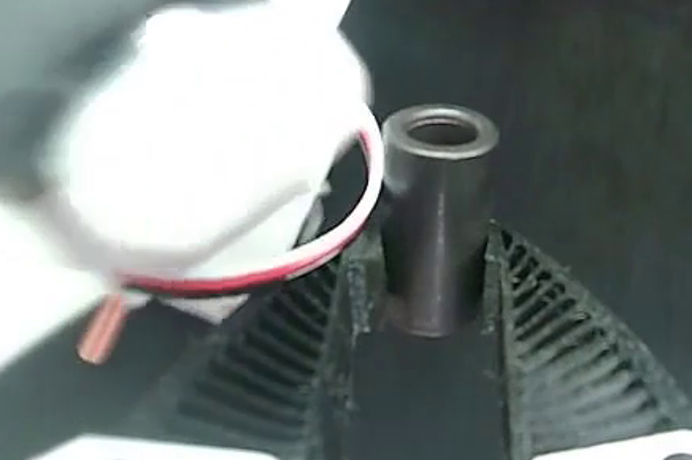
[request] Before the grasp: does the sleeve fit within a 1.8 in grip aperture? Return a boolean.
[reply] true
